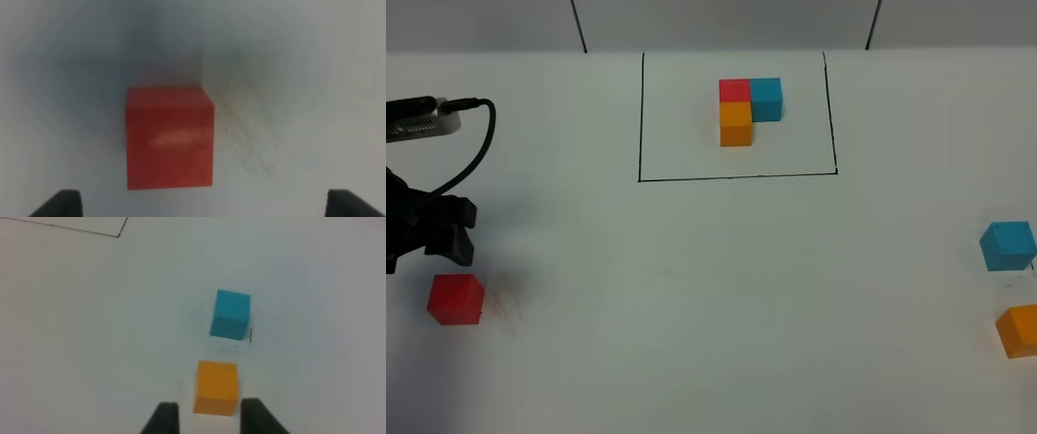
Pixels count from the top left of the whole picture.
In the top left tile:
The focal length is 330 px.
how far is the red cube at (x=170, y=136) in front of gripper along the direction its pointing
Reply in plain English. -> Depth-wise, along the approach, the red cube at (x=170, y=136) lies in front of the fingers by 6 centimeters.
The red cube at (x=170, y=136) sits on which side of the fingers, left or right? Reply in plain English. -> Aligning the TCP with the red cube at (x=170, y=136) requires a shift to the left.
